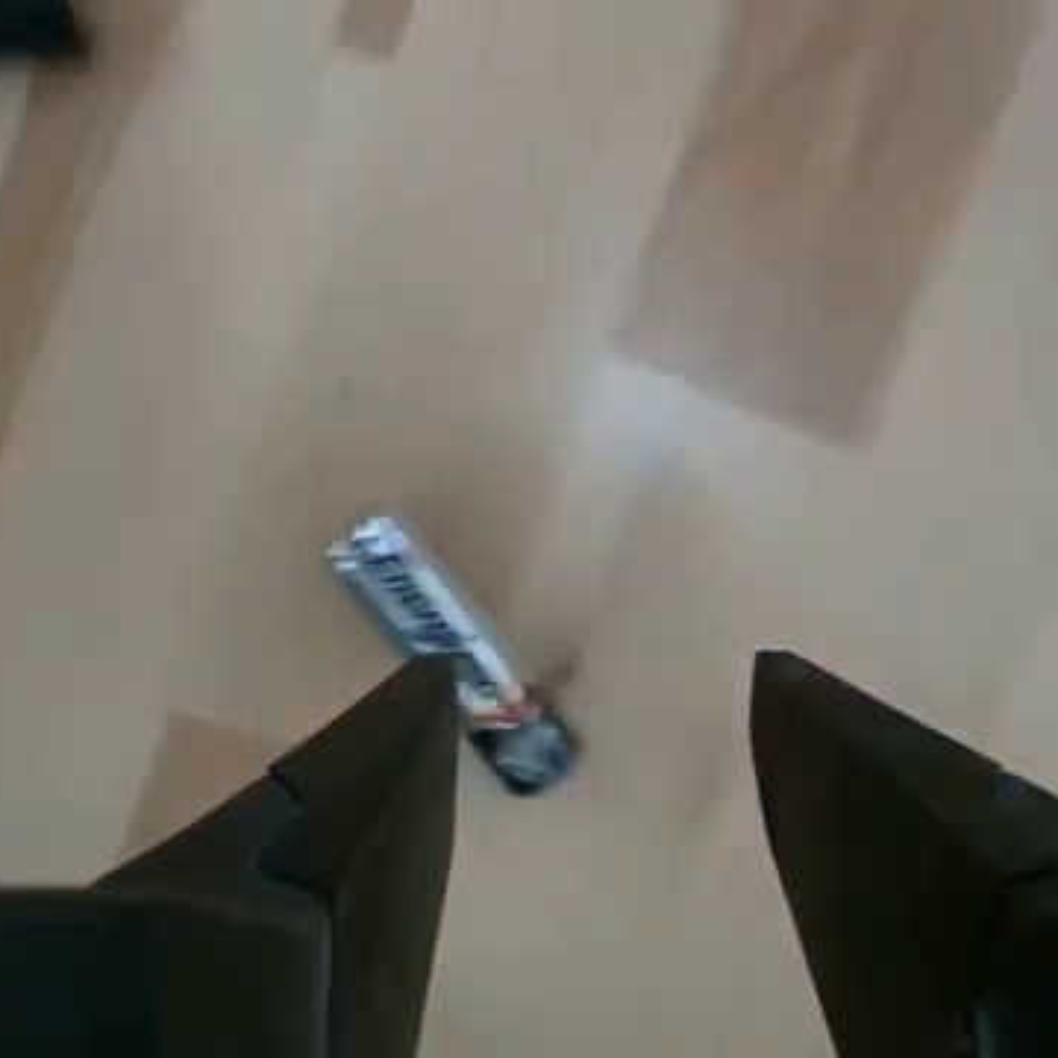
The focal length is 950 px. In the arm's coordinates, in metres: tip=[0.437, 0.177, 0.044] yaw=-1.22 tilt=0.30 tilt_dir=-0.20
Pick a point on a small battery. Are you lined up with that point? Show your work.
Small battery: pixel (383, 559)
Where the gripper would land: (537, 626)
Gap right in the image ~ -0.024 m
Gap up in the image ~ 0.012 m
Image right, in the arm's axes = (cos(yaw), sin(yaw)) = (cos(-1.22), sin(-1.22)) = (0.344, -0.939)
Image up, in the arm's axes = (-sin(yaw), cos(yaw)) = (0.939, 0.344)
Move = gap right * image right + gap up * image up = -0.024 * (0.344, -0.939) + 0.012 * (0.939, 0.344) = (0.003, 0.027) m
New position = tip + move = (0.437, 0.177) + (0.003, 0.027) = (0.440, 0.204) m
Distance to move = sqrt(0.003**2 + 0.027**2) = 0.027 m
Lined up (within 0.02 m)? 0.027 >= 0.02, so no
